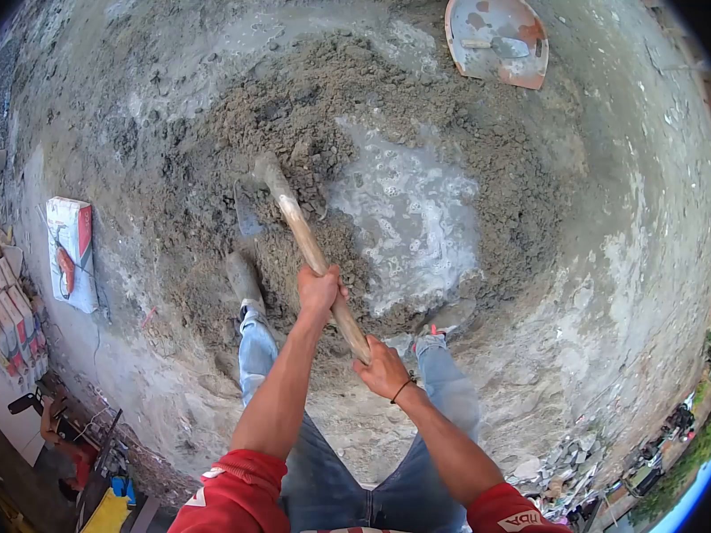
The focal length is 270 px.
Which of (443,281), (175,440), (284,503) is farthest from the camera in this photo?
(175,440)

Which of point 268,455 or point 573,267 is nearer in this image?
point 268,455

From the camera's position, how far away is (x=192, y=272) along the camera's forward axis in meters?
0.95

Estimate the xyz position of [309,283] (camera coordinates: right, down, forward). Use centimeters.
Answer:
(-8.2, 3.1, 48.4)

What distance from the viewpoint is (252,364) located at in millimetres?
667

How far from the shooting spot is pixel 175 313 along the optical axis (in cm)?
101.1

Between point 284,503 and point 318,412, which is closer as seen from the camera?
point 284,503

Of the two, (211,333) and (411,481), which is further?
(211,333)

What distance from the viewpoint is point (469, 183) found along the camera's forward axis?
0.78 meters

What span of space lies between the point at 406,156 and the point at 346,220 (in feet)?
0.86

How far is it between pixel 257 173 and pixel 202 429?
58.36 inches

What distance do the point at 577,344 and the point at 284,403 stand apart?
1691mm

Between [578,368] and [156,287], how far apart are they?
96.69 inches

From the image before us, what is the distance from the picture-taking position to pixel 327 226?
0.77m

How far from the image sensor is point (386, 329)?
0.98 meters

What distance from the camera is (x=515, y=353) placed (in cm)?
117.8

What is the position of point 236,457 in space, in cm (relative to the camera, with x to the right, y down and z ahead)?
(-14.8, 24.0, 25.7)

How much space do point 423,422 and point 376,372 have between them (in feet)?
0.37

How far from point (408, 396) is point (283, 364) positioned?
20.0 centimetres

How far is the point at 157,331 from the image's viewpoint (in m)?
1.03

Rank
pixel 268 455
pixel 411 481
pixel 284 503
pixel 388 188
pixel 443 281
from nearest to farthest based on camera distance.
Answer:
pixel 268 455
pixel 284 503
pixel 411 481
pixel 388 188
pixel 443 281

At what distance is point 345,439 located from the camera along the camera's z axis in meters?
1.30

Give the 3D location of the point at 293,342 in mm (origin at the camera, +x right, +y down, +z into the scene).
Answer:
(-97, 118, 407)
